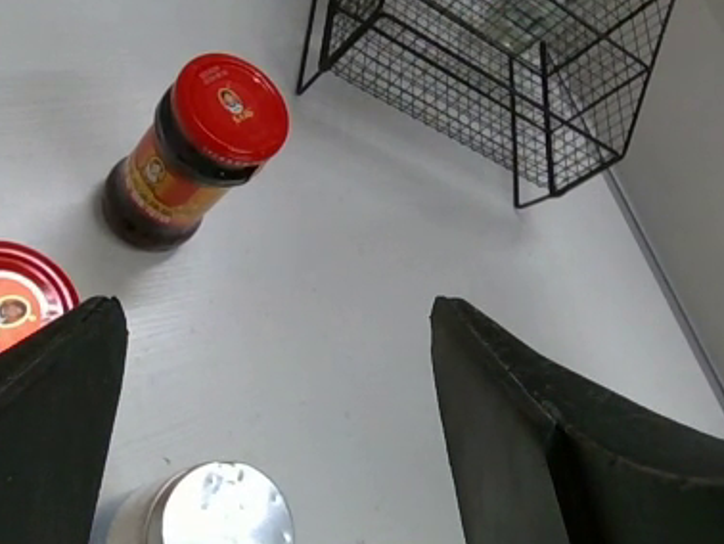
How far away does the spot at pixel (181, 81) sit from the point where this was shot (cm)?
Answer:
It's 36.9cm away.
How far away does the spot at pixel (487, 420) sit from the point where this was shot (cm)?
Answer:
It's 10.7cm away.
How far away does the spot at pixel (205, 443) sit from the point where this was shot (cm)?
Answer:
It's 44.9cm away.
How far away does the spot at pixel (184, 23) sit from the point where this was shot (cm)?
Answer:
It's 56.0cm away.
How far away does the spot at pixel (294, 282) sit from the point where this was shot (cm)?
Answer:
It's 53.1cm away.
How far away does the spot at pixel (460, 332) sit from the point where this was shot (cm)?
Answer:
It's 12.4cm away.
